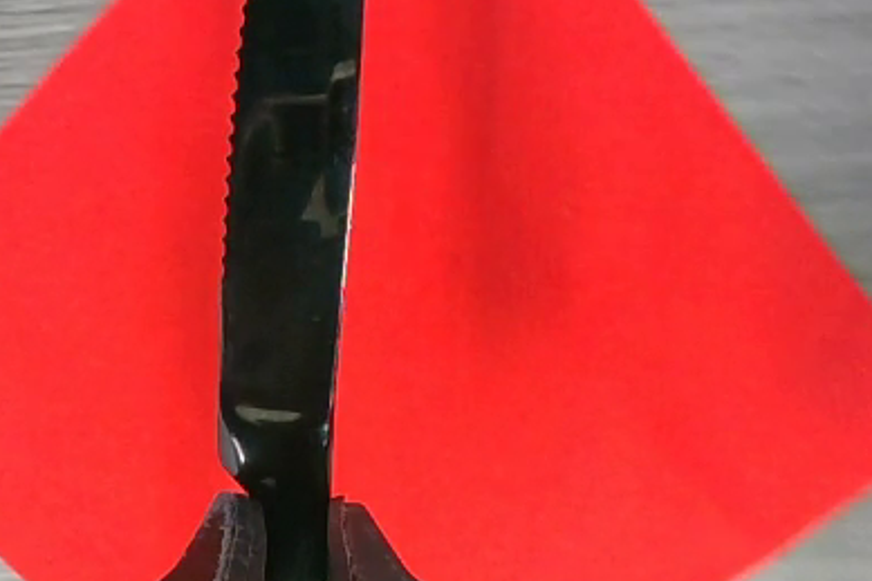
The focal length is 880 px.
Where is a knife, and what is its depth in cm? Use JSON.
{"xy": [299, 63], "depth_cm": 12.7}
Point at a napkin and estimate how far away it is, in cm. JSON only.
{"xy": [617, 377], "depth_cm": 20.8}
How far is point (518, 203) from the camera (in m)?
0.197
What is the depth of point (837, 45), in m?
0.184
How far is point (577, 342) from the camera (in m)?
0.206
